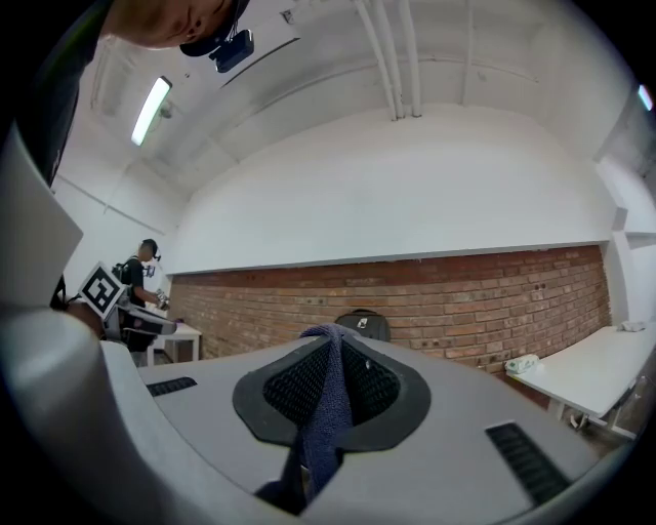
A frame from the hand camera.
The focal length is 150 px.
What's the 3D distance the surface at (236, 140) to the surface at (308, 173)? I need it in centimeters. approximately 150.0 centimeters
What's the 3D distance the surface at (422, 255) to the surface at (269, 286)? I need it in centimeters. approximately 106.5 centimeters
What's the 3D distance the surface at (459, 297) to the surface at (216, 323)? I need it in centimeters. approximately 193.8 centimeters
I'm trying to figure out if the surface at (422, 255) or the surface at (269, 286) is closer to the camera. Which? the surface at (422, 255)
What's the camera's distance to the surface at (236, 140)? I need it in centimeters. approximately 159.1 centimeters
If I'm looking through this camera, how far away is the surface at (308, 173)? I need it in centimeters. approximately 116.4 centimeters
